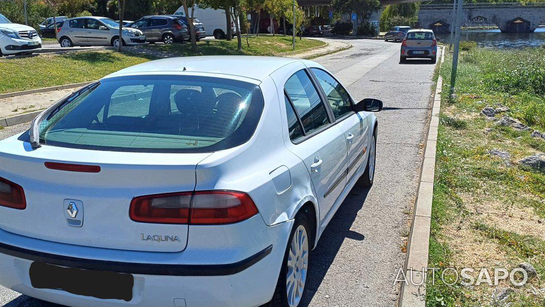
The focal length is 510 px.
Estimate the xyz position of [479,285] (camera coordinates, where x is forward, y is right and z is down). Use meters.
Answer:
(3.65, 1.48, 0.95)

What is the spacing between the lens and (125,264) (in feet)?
8.43

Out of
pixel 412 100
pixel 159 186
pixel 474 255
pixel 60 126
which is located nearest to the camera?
pixel 159 186

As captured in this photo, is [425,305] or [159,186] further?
[425,305]

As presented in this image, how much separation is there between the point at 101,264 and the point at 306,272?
56.5 inches

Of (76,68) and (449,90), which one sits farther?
(76,68)

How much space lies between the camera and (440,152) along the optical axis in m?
7.27

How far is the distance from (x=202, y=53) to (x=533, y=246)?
23.3 m

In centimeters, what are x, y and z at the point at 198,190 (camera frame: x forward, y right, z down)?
(255, -37, 18)

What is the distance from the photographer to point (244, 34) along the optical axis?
43.2 metres

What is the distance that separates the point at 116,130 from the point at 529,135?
301 inches

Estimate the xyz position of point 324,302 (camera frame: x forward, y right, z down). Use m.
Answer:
(3.54, 0.36, 1.04)

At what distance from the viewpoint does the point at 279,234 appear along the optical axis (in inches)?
113

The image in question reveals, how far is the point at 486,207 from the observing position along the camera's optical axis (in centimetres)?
521

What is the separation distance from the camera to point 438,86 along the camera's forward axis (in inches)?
590

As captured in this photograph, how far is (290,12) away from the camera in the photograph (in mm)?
44406

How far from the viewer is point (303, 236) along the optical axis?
132 inches

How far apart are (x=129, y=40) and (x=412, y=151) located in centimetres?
2173

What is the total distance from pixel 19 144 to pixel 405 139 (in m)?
6.75

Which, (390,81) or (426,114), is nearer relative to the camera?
(426,114)

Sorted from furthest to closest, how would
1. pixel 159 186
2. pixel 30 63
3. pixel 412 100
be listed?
1. pixel 30 63
2. pixel 412 100
3. pixel 159 186

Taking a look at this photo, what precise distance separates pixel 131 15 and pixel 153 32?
28672 mm

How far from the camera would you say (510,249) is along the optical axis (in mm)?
4203
